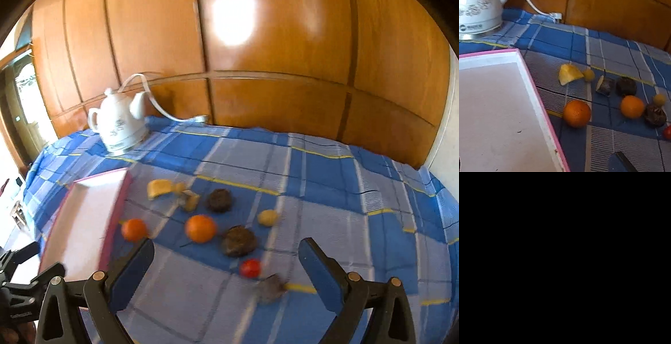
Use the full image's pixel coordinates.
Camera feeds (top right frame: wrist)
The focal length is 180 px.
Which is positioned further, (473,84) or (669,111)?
(669,111)

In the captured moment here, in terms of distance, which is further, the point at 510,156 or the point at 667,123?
the point at 667,123

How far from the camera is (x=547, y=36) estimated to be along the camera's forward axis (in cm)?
43.9

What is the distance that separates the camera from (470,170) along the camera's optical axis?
16.3 cm

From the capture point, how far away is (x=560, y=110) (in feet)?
0.87

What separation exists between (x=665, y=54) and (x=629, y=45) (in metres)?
0.16

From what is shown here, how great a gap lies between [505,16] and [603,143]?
1.536 ft

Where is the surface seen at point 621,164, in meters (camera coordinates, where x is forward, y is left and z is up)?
(0.090, -0.034, -0.043)

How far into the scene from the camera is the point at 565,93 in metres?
0.30

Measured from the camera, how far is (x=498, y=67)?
0.30 meters

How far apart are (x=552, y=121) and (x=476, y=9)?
11.90 inches

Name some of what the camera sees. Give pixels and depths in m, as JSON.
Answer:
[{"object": "white kettle", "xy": [473, 9], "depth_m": 0.337}, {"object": "yellow wedge", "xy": [569, 74], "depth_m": 0.301}, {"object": "small yellow fruit", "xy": [589, 75], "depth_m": 0.330}, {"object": "small red fruit", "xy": [670, 132], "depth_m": 0.265}, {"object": "pink-rimmed tray", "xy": [552, 138], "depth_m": 0.194}]

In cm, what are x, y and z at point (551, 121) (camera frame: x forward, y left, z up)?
(24.6, 1.8, -5.0)

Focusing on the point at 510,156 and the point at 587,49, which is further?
the point at 587,49

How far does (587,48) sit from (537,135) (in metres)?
0.29

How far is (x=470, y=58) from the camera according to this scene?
28.2 cm

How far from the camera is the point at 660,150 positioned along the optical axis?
0.822 ft

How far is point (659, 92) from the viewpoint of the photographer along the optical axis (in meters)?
0.38
